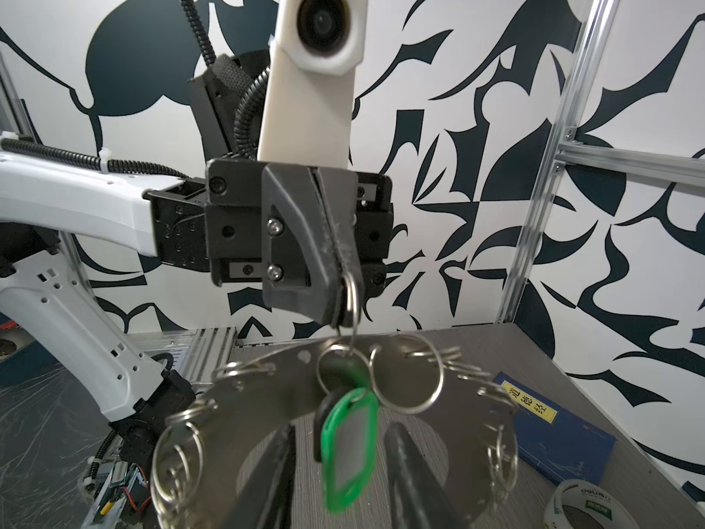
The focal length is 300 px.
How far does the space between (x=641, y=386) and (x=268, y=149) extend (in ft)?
2.334

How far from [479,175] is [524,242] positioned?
0.692 feet

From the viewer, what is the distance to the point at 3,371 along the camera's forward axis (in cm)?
52.0

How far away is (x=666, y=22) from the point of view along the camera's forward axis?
48.3 cm

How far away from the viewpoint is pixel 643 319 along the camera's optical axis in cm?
52.5

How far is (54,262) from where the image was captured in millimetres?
318

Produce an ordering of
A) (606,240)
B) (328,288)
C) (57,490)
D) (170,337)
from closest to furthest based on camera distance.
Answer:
(328,288), (57,490), (606,240), (170,337)

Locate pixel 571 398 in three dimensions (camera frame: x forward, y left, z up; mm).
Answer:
(587, -426, -245)

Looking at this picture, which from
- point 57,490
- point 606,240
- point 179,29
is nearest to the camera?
point 57,490

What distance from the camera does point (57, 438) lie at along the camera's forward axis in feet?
1.514

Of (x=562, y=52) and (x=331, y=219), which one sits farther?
(x=562, y=52)

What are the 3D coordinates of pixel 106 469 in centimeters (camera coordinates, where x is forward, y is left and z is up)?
(42.4, 36.6, -28.5)

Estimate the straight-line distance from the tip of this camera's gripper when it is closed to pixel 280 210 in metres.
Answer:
0.082

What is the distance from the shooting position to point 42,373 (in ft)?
1.859

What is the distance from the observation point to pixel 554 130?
2.137 ft

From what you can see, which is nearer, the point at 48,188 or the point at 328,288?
the point at 328,288

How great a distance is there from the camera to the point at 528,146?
66.5cm

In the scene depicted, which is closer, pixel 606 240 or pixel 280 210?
pixel 280 210

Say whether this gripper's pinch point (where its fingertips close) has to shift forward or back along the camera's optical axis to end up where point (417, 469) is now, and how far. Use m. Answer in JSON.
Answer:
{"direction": "back", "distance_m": 0.023}

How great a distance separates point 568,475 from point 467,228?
469mm

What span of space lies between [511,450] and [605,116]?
71.5cm

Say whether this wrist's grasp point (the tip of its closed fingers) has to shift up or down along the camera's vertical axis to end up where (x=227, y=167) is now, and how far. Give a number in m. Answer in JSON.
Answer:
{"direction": "up", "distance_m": 0.093}

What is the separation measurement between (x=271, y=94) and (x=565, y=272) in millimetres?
743

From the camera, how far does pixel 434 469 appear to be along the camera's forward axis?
0.456 metres

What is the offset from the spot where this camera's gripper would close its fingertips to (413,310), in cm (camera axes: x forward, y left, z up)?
(70.6, -16.5, -6.5)

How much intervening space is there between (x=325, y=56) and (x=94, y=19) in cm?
58.8

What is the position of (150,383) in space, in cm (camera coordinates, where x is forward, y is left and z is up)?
(36.8, 25.7, -14.2)
